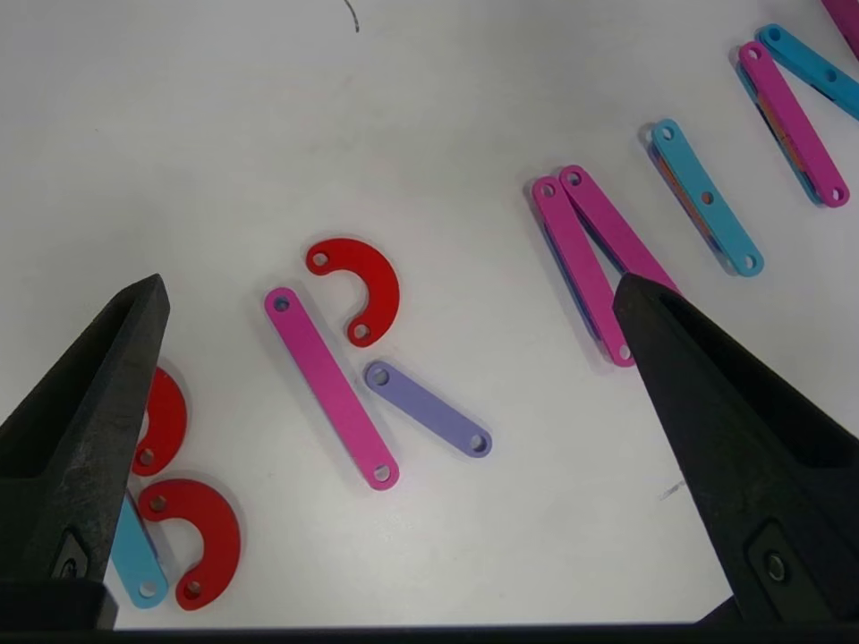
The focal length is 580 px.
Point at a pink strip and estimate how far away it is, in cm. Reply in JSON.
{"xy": [286, 311], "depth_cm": 33.6}
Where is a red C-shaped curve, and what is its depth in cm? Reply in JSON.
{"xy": [342, 253], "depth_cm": 35.4}
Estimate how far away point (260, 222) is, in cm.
35.4
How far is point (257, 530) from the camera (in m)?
0.329
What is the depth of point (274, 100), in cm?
36.6
